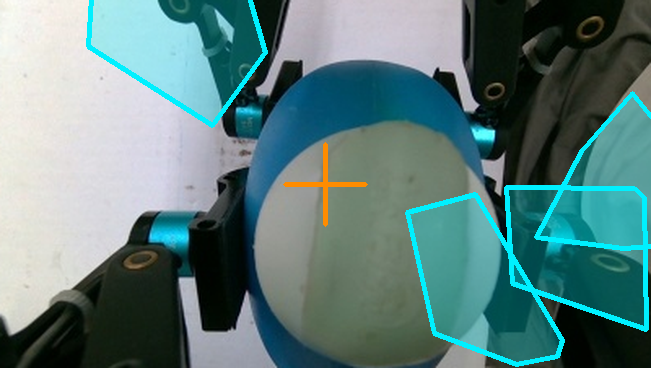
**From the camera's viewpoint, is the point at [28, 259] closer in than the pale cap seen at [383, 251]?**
no

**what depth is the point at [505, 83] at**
By my estimate, the point at [505, 83] is 0.081 metres from the camera.

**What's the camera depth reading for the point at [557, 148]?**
The distance from the camera to the point at [557, 148] is 0.343 metres.

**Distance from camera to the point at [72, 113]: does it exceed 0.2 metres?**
yes

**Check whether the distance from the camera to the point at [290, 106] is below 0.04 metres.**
no

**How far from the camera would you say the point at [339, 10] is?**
In camera coordinates, the point at [339, 10] has a depth of 0.325 metres.

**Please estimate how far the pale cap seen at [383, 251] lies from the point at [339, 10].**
The pale cap seen at [383, 251] and the point at [339, 10] sit about 0.320 metres from each other.

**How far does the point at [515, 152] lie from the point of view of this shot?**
In camera coordinates, the point at [515, 152] has a depth of 0.355 metres.

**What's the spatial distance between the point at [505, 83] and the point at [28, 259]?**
From the point at [505, 83] to the point at [28, 259] it is 0.417 metres.

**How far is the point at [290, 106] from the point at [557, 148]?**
Taking depth into account, the point at [290, 106] and the point at [557, 148] are 0.354 metres apart.

